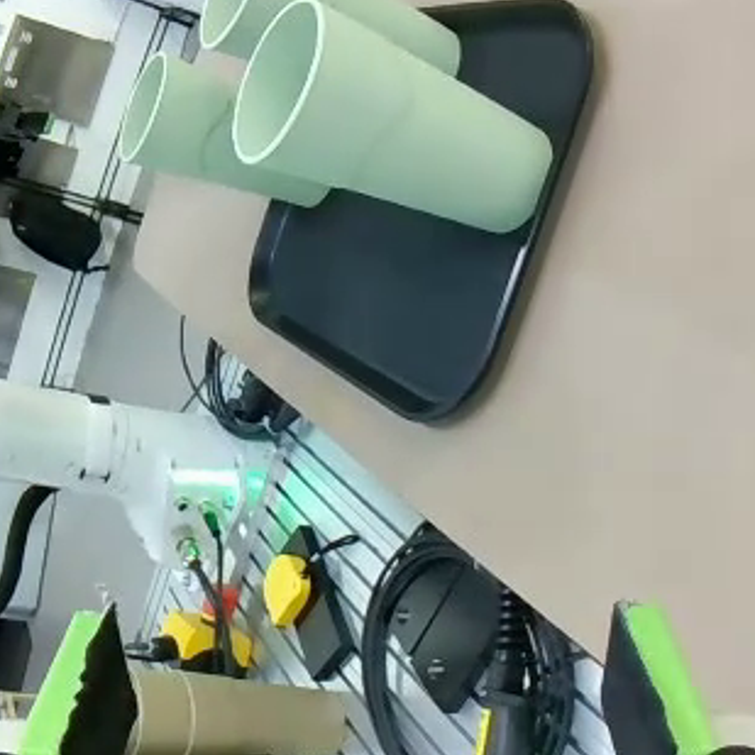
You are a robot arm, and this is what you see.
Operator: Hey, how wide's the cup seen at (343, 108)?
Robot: 2.9 inches wide.
